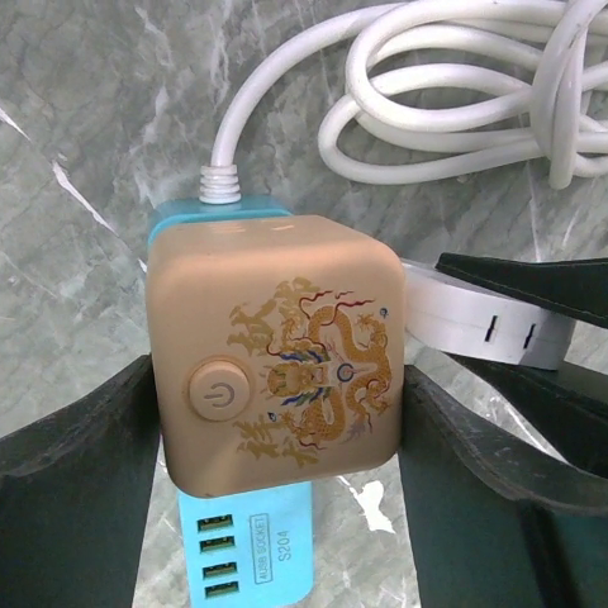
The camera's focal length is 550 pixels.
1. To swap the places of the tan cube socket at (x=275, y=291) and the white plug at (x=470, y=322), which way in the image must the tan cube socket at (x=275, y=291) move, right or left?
Right
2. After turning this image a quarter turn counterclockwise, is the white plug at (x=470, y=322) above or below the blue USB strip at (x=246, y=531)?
Above
